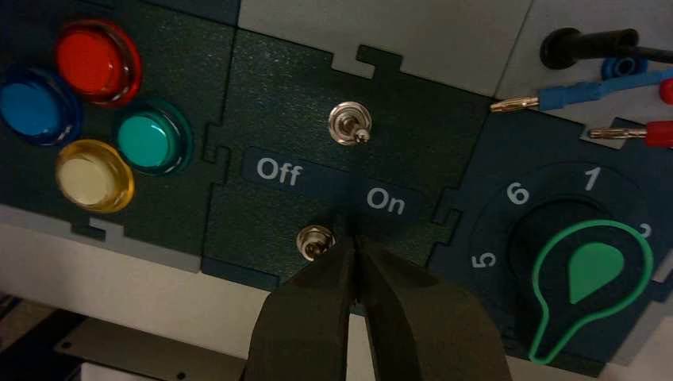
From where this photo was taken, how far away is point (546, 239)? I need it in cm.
12 cm
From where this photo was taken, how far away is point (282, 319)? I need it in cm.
7 cm
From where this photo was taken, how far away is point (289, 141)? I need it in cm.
13 cm
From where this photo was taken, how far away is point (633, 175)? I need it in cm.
13 cm
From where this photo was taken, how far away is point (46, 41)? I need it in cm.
13 cm
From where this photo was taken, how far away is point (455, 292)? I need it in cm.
8 cm
